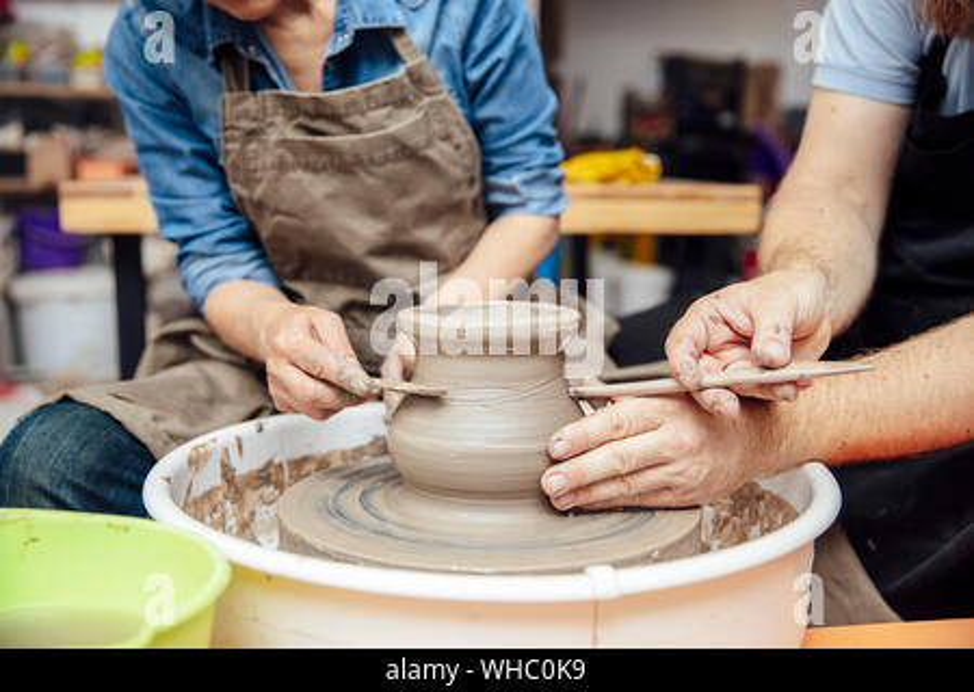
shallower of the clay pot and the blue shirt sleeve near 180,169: clay pot
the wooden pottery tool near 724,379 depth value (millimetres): 1095
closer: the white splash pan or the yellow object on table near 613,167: white splash pan
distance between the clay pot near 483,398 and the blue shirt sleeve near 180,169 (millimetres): 544
